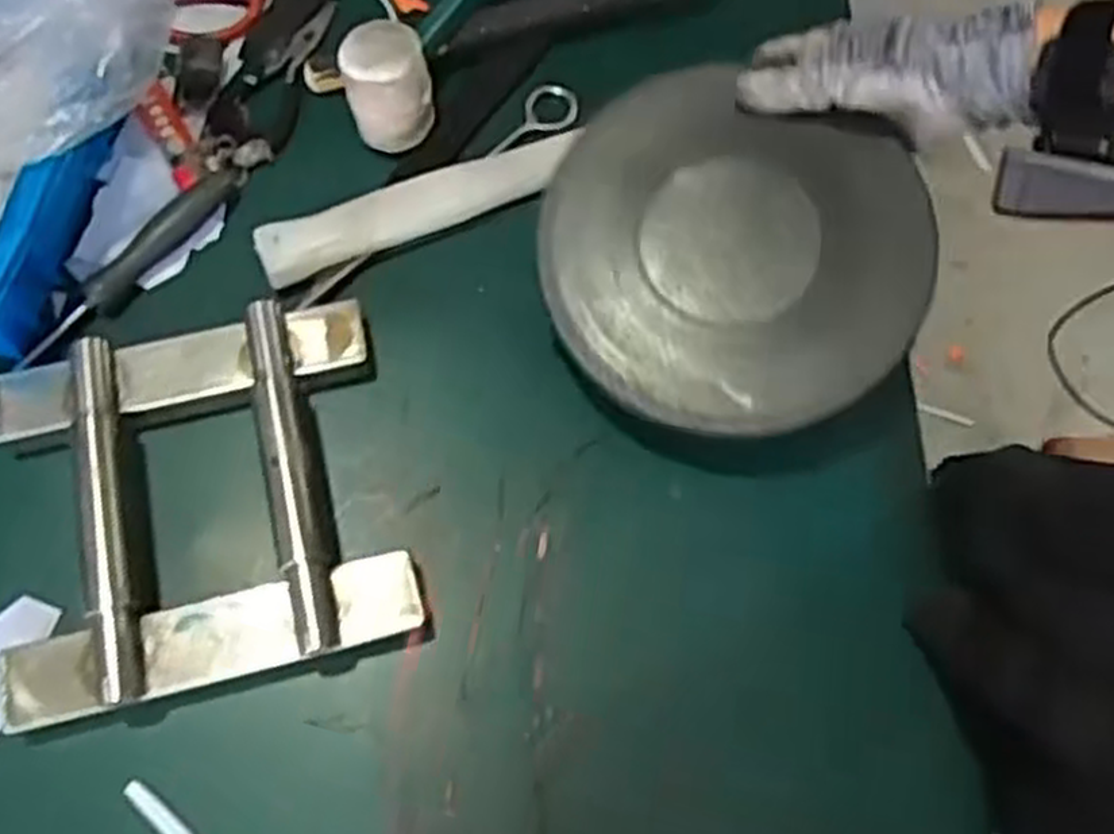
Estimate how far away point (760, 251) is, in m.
0.538
